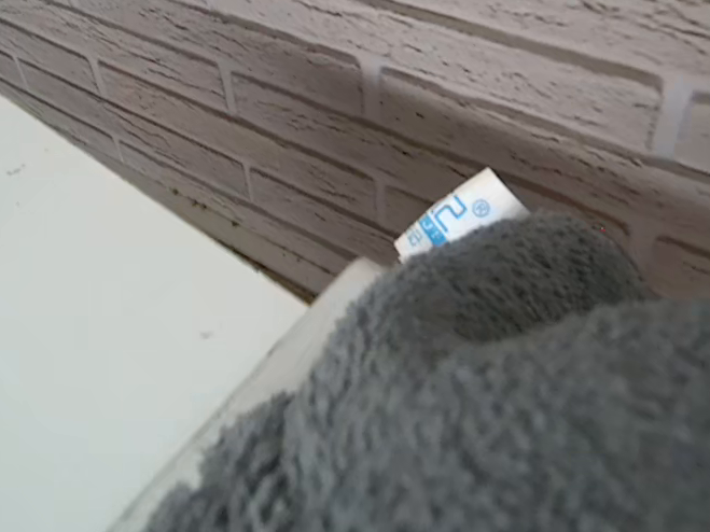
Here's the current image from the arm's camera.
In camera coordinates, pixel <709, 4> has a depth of 30.6 centimeters.
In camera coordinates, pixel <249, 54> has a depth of 49.3 centimeters.
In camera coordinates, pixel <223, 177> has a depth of 61.9 centimeters.
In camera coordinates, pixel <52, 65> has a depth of 66.1 centimeters.
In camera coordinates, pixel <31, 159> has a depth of 19.6 centimeters.
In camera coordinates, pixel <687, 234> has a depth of 39.2 centimeters.
